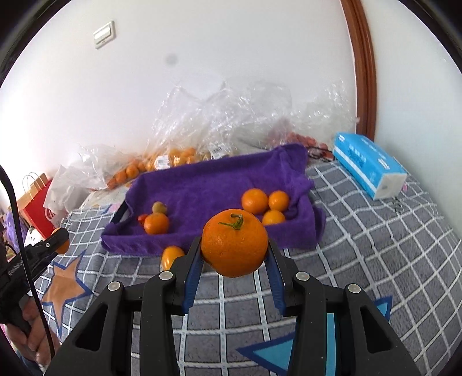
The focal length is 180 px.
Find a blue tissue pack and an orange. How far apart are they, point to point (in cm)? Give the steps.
Blue tissue pack: pixel (377, 171), depth ≈ 21.1 cm
Orange: pixel (234, 238), depth ≈ 9.6 cm
Gap across the image ≈ 23.5 cm
Depth gap = 21.1 − 9.6 = 11.5 cm
Distance = √(gap across the image² + depth gap²) = √(23.5² + 11.5²) = 26.2 cm
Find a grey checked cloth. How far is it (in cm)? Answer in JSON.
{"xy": [233, 316], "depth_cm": 15.4}
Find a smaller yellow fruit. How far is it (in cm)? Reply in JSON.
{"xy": [159, 206], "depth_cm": 28.9}
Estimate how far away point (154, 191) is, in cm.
37.1
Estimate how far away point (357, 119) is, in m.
0.36
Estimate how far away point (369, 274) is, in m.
0.14
